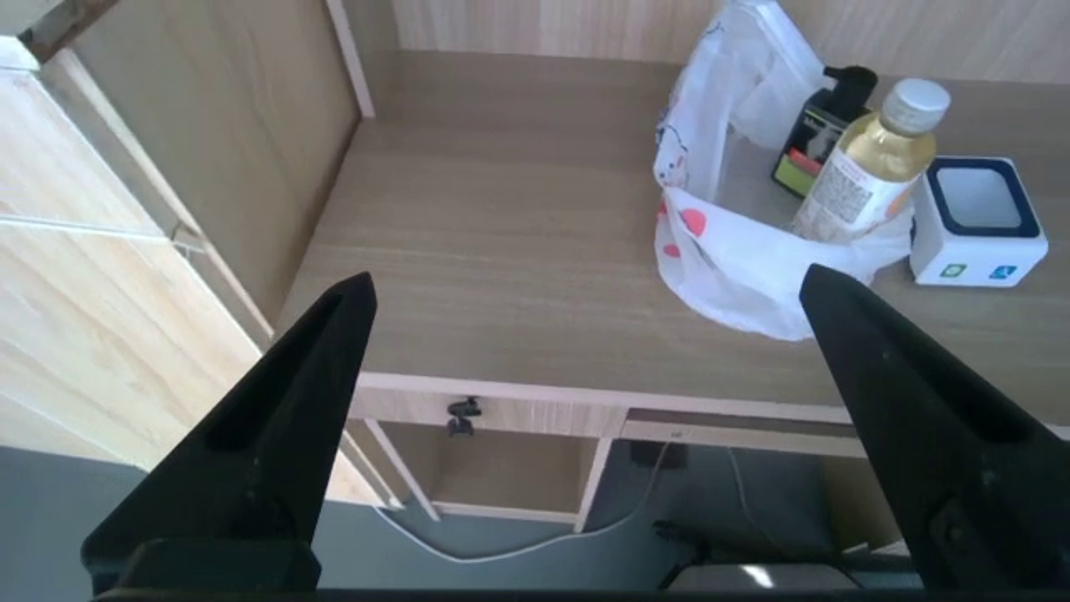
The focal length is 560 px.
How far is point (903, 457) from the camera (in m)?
0.10
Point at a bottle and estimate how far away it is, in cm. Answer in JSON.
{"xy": [881, 156], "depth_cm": 40.8}
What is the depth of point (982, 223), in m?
0.48
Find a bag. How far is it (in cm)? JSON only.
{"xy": [733, 260], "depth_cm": 44.6}
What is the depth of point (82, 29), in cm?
29.8
